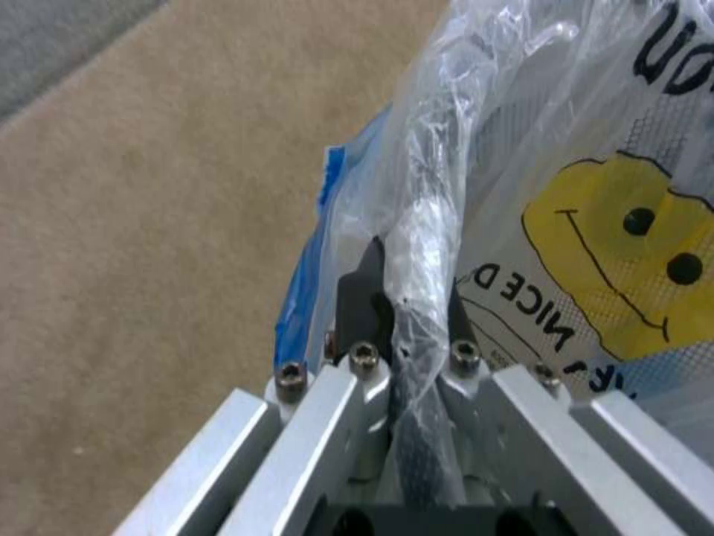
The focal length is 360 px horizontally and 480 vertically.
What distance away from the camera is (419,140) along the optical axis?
0.12 m

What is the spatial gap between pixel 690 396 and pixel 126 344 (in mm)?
428

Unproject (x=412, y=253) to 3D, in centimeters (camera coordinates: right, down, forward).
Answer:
(1.7, -0.4, 10.9)

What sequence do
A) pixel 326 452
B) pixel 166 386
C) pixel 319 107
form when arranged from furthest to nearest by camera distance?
pixel 319 107, pixel 166 386, pixel 326 452

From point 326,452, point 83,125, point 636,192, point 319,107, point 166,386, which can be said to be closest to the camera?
point 326,452

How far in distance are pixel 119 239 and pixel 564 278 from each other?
16.19 inches

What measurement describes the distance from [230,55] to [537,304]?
0.47 m

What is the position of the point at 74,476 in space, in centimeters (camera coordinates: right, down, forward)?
(-23.6, 12.8, 30.1)

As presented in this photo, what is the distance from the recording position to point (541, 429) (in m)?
0.07

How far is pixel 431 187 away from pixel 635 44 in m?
0.12

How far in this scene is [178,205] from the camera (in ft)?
1.35

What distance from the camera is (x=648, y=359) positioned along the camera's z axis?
0.20m

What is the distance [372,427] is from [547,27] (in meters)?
0.14

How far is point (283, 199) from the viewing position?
449mm

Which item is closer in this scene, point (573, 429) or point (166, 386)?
point (573, 429)

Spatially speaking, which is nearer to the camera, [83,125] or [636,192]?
[636,192]

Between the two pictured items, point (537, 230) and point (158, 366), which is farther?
point (158, 366)

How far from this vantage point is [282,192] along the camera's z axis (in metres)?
0.45

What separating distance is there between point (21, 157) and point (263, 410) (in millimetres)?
465

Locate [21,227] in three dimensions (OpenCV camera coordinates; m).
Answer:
(-0.334, -0.034, 0.359)

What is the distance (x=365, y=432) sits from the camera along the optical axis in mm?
93

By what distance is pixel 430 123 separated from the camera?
12.3 centimetres

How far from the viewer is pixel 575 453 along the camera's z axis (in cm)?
6.8
